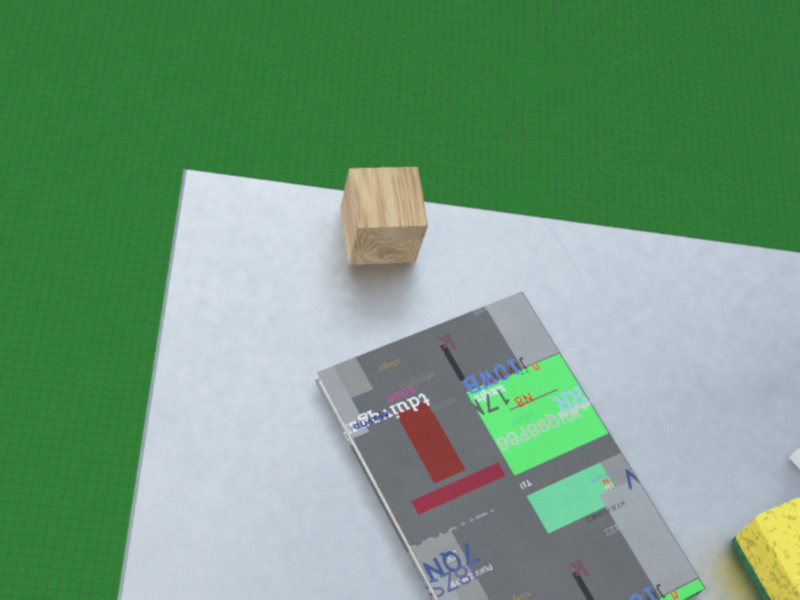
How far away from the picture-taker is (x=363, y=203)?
0.777 metres

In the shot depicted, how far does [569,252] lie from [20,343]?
109.6cm

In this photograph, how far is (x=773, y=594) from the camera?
731 millimetres

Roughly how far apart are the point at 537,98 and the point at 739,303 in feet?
4.266

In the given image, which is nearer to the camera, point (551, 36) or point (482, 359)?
point (482, 359)

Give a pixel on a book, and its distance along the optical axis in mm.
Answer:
(502, 466), 743 mm

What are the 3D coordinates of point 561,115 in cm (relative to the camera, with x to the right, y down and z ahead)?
(24.1, -27.6, 209.0)

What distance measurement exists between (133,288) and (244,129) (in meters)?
0.303

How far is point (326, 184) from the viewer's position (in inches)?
77.05

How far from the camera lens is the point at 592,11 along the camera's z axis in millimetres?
2206

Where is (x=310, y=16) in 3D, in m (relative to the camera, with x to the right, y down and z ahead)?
(-0.135, -0.426, 2.103)

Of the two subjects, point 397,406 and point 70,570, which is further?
point 70,570

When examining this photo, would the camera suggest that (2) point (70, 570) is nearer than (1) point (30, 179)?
Yes

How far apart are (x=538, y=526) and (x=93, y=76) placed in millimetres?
1418

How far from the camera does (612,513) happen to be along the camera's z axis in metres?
0.741

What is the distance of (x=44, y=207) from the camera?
1.862m

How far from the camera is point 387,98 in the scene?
2051 millimetres

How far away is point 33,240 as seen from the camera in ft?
6.020
